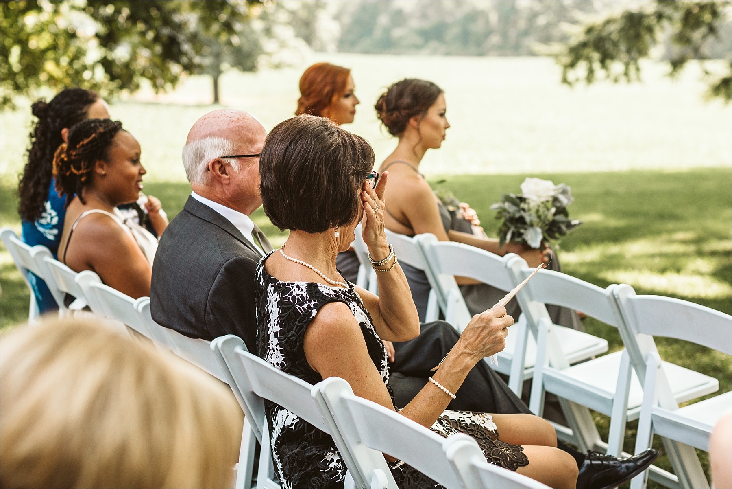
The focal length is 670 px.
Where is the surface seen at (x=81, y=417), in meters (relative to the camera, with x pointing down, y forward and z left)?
(0.21, 0.81, 0.35)

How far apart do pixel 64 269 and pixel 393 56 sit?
3991cm

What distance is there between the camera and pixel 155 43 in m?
10.2

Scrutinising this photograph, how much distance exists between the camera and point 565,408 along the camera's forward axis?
321 cm

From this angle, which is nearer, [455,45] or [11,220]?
[11,220]

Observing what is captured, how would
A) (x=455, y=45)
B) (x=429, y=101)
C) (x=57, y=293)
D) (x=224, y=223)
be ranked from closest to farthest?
(x=224, y=223)
(x=57, y=293)
(x=429, y=101)
(x=455, y=45)

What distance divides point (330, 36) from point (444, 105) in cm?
4432

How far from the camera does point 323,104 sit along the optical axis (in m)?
4.91

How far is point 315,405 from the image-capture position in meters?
1.89

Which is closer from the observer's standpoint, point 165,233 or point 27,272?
point 165,233

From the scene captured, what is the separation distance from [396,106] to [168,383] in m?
3.74

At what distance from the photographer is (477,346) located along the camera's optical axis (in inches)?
83.5

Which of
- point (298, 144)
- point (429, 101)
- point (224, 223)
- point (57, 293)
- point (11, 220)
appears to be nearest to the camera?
point (298, 144)

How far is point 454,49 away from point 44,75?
34.8 m

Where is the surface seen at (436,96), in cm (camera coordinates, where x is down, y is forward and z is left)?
(-98, 443, -47)

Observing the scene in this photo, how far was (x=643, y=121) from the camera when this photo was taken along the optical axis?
25984 mm

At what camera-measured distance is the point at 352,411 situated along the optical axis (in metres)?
1.78

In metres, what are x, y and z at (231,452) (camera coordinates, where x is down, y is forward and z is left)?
(0.30, 0.96, 0.19)

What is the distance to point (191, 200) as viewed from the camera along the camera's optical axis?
267cm

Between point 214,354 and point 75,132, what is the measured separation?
1967 mm

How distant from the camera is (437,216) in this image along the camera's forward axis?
13.5 ft

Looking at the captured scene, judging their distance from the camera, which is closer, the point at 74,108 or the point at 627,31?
the point at 74,108

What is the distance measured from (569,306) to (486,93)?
97.6 ft
